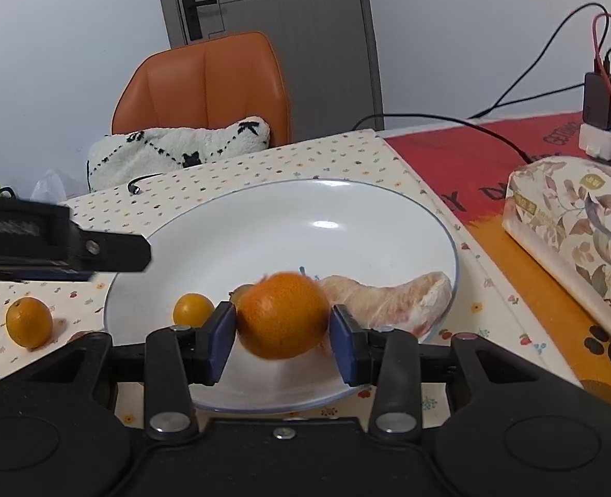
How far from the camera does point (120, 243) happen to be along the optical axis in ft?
0.432

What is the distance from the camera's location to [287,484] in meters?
0.047

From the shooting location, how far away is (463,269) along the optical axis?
0.788 feet

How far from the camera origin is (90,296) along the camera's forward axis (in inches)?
11.20

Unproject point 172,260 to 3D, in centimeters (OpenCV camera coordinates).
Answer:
(-9.6, 1.0, 26.9)

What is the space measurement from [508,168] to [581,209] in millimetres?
196

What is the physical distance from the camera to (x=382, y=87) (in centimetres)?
166.5

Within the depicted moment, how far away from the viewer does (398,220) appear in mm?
258

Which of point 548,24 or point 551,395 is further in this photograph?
point 548,24

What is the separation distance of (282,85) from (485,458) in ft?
2.664

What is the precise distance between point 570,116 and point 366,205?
1.599ft

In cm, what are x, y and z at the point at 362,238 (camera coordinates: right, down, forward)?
(4.0, -0.7, 27.2)

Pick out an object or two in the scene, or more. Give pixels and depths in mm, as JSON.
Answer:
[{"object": "white plate", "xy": [382, 219], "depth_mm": 268}, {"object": "cushion", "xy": [181, 149], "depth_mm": 812}, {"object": "floral tissue pack", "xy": [594, 240], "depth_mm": 180}, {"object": "small yellow fruit", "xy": [193, 310], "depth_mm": 185}, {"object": "orange chair", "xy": [206, 85], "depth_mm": 880}]

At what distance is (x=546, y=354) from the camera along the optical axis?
171 mm

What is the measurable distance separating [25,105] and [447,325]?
6.437ft

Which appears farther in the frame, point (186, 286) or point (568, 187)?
point (186, 286)

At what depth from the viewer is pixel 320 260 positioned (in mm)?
272
